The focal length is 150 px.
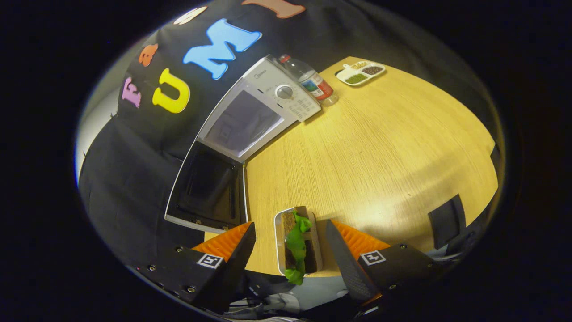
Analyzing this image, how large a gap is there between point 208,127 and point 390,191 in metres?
0.542

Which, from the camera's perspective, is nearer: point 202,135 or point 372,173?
point 372,173

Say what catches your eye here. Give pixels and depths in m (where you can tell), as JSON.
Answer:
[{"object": "wooden table", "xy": [379, 147], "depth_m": 0.230}, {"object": "clear plastic bottle", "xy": [308, 80]}]

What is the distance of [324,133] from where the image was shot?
0.349 metres

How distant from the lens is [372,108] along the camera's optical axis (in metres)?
0.271

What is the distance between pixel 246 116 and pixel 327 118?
252 millimetres

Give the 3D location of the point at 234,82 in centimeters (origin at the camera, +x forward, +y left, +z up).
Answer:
(57.2, 27.3, 47.6)

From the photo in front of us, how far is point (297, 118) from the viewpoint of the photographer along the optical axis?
403 millimetres

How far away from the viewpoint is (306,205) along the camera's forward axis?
291 mm

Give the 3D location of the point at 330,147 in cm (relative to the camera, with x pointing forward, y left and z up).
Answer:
(31.6, -8.9, 5.0)

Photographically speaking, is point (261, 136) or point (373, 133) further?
point (261, 136)

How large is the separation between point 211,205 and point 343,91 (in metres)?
0.528

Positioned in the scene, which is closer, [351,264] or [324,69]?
[351,264]

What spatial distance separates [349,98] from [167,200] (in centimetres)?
123.8

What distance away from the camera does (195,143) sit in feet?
1.418

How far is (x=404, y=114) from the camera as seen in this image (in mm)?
208

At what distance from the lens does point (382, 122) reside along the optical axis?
24.3cm

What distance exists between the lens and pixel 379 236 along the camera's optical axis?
16.7 cm
